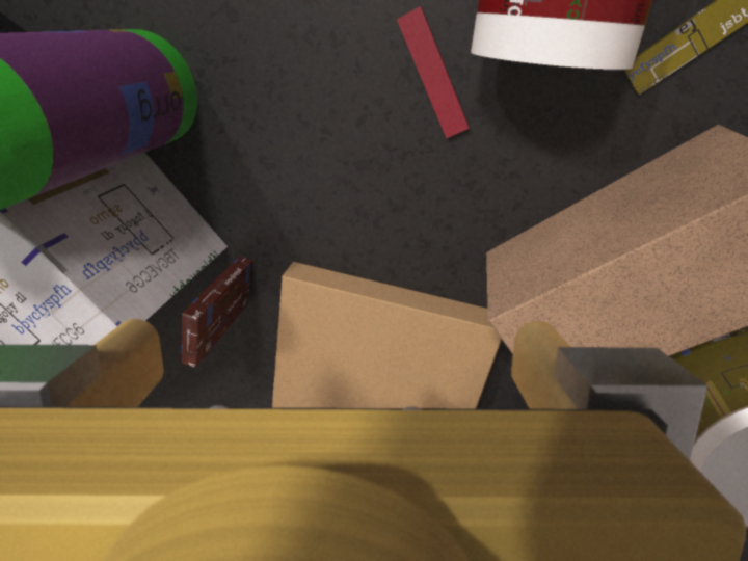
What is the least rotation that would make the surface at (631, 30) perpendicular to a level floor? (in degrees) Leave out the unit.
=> 43
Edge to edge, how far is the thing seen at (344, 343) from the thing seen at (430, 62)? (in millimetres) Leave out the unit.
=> 98
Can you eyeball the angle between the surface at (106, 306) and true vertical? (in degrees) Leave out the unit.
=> 1
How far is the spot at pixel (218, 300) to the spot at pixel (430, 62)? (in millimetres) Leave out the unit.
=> 174
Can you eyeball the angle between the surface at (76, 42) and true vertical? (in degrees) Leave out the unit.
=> 0
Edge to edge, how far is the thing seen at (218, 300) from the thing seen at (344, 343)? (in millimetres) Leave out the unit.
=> 28
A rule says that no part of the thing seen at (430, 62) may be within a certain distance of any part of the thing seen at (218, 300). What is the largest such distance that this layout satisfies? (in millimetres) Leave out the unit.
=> 149
